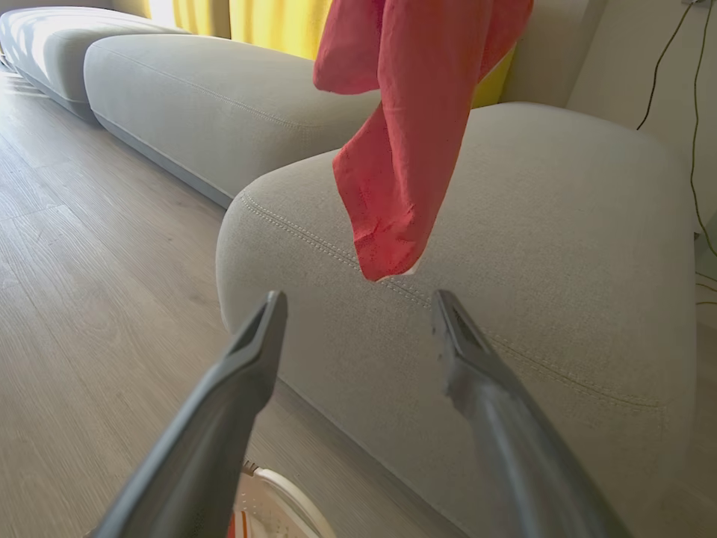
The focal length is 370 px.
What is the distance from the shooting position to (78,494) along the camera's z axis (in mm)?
475

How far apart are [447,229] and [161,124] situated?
95.3cm

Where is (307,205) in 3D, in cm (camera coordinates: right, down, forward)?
(-6.0, -7.4, 42.8)

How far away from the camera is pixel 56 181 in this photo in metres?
1.106

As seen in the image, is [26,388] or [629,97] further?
[629,97]

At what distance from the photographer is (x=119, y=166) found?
122.0 centimetres

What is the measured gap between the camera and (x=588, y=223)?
41.5 cm

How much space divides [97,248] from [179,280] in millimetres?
249

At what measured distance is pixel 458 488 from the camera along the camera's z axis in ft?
1.189

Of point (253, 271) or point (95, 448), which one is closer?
point (253, 271)

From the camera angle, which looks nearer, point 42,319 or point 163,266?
point 42,319

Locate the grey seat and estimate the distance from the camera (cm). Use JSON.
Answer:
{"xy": [565, 223], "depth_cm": 40.7}

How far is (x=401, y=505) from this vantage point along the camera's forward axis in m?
0.506

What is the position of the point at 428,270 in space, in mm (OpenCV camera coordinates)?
(68, 2, 357)

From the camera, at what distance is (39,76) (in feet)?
4.951

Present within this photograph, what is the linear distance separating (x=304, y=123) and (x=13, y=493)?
72.4cm

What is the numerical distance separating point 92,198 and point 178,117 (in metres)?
0.372

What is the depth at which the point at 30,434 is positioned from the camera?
20.76 inches
